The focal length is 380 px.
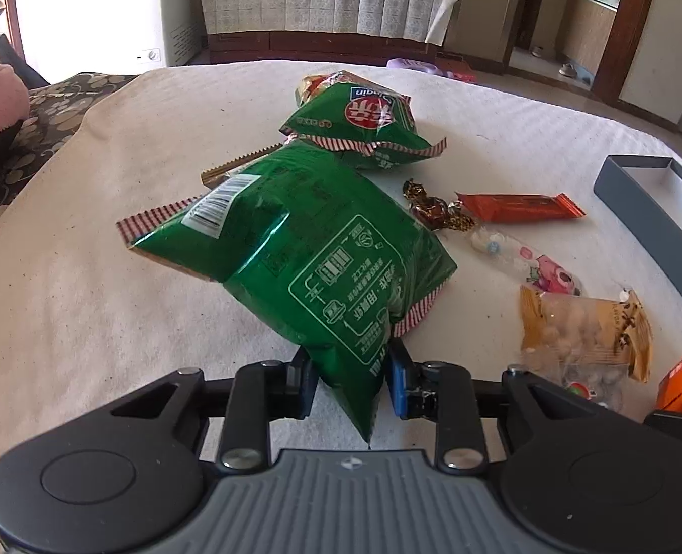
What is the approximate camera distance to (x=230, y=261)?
4.64 inches

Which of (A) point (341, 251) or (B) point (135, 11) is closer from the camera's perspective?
(A) point (341, 251)

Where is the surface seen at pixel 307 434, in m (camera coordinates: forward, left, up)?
(0.155, 0.015, -0.070)

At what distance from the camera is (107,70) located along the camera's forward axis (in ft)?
4.59

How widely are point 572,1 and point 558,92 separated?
1455mm

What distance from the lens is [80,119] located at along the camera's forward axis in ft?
1.13

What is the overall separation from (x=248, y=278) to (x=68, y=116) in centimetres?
45.0

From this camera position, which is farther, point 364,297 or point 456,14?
point 456,14

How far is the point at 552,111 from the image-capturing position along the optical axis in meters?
0.43

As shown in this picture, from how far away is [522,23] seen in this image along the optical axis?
254.2 cm

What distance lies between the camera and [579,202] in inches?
11.35

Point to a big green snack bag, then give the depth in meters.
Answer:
(303, 256), 0.121 meters

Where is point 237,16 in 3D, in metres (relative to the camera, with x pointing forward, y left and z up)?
(1.446, 0.517, 1.250)

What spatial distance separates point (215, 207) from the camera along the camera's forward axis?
0.11 meters

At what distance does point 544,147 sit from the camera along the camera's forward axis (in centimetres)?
35.1

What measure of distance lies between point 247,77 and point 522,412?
46.1cm

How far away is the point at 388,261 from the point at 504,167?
0.24 metres
